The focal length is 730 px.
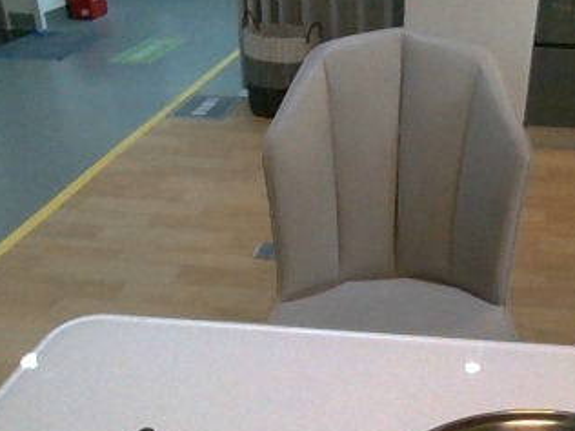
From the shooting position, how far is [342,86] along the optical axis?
4.594 ft

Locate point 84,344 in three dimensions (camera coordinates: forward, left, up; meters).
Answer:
(0.804, 0.214, -0.140)

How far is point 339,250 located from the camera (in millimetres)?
1485

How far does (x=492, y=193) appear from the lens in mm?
1309

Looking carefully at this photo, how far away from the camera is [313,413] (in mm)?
674

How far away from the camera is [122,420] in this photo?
27.06 inches

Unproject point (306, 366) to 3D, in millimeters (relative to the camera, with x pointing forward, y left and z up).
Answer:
(744, -20, -156)

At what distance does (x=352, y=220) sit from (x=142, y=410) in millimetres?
829

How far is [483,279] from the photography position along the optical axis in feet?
4.514

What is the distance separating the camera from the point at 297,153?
4.492 feet

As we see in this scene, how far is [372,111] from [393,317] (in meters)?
0.392

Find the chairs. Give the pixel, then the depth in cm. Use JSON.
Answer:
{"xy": [401, 180], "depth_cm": 144.3}

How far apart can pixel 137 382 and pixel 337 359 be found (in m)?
0.202

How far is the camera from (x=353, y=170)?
1.434m
